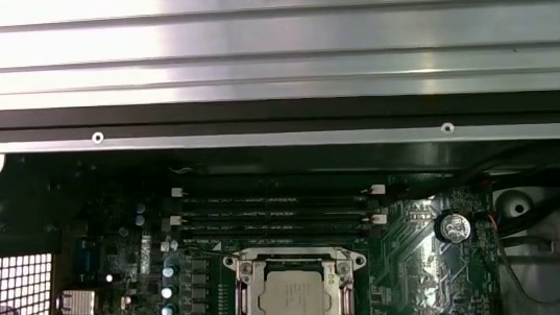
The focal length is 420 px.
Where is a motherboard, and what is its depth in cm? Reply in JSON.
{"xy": [210, 277], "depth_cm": 30.4}
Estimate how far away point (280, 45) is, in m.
0.322
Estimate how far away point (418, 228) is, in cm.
30.1
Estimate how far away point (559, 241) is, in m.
0.292
